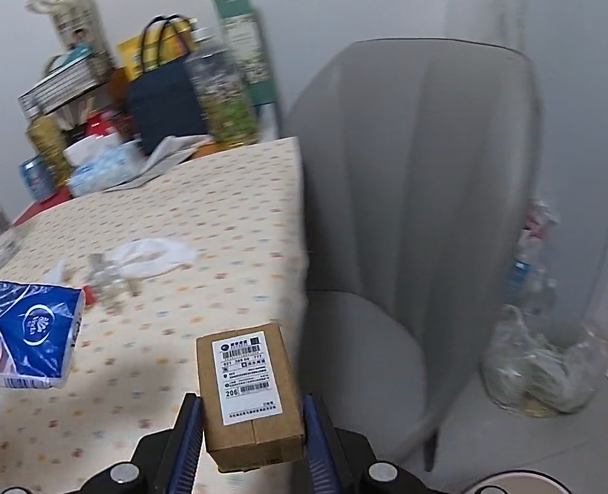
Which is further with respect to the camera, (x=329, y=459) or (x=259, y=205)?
(x=259, y=205)

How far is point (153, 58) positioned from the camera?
730mm

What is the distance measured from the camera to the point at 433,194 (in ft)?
1.658

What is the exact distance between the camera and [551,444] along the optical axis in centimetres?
74.7

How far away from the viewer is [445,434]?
0.859m

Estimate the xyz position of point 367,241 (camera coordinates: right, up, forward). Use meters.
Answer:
(0.112, 0.012, 0.667)

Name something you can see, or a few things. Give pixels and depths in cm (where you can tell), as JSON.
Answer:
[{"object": "clear plastic trash bag", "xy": [536, 368]}, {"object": "small cardboard box", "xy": [250, 394], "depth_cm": 11.2}, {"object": "grey chair", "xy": [409, 227], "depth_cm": 57.2}]

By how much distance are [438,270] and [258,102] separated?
68.2 cm

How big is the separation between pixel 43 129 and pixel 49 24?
15.92 inches

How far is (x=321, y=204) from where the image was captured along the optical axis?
0.681 metres

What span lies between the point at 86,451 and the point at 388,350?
0.497 meters

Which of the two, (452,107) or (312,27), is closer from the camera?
(452,107)

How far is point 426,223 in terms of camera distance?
20.87 inches

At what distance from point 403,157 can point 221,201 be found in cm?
28.2

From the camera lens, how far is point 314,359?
2.004 ft

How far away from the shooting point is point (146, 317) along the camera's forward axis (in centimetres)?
31.2

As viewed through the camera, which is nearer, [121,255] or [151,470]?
[151,470]

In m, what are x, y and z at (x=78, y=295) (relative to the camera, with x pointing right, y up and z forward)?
(-0.115, -0.022, 0.169)
